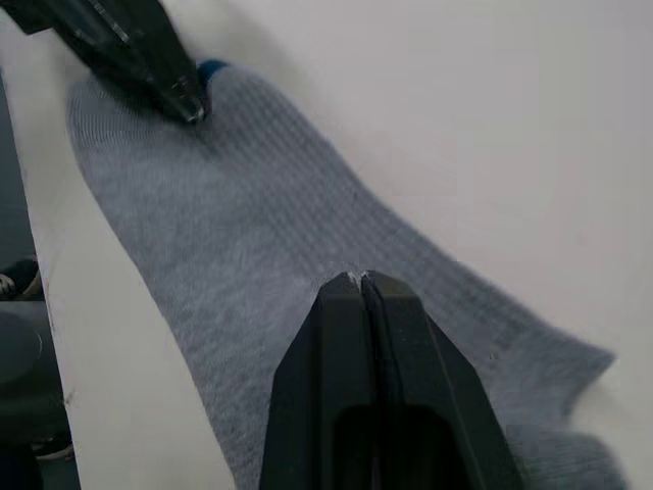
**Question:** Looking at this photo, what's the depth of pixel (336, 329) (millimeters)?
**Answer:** That's 68 millimeters.

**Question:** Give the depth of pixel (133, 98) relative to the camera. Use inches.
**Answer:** I'd say 6.1 inches.

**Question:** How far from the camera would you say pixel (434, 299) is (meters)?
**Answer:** Maybe 0.108 meters.

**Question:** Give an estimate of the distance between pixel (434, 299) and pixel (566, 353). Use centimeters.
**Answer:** Around 3.5 centimeters.

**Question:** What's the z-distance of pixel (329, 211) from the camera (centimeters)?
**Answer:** I'd estimate 12.4 centimeters.

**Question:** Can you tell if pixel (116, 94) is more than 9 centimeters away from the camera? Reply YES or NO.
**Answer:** YES

